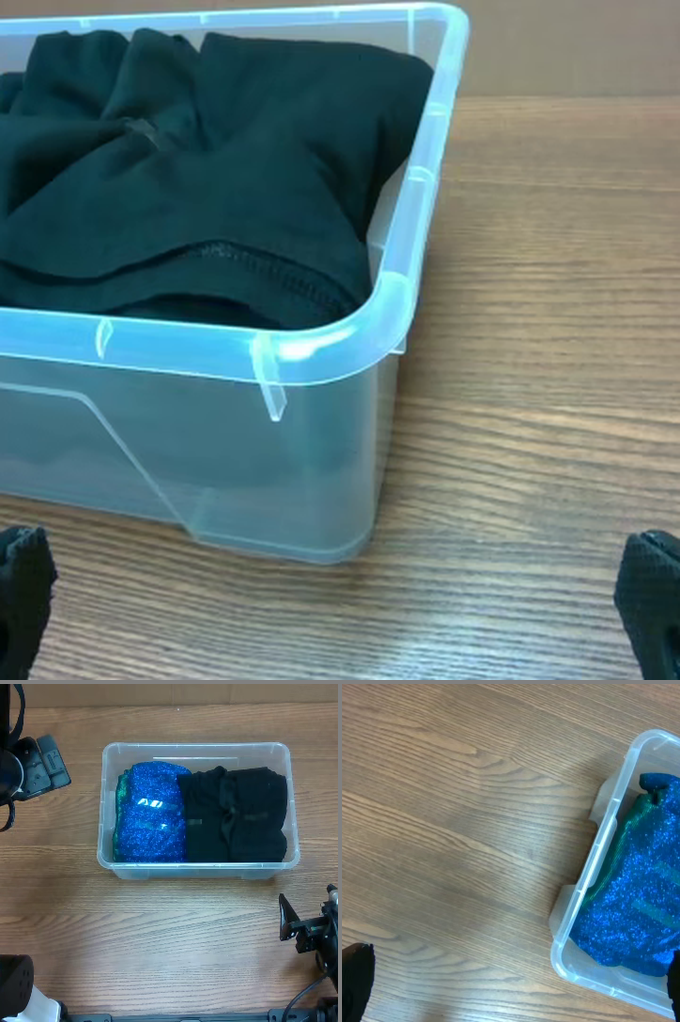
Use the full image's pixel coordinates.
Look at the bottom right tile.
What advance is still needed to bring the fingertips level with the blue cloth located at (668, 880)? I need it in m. 0.211 m in the pointing direction.
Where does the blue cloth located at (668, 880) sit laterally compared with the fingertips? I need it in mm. 161 mm to the right, approximately.
